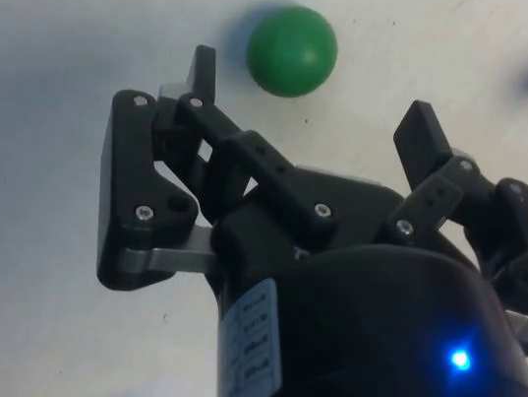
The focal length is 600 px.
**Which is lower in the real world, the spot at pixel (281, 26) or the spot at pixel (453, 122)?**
the spot at pixel (453, 122)

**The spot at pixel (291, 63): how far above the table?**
41 mm

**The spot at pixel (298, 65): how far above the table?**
42 mm

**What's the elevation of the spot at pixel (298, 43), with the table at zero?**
38 mm

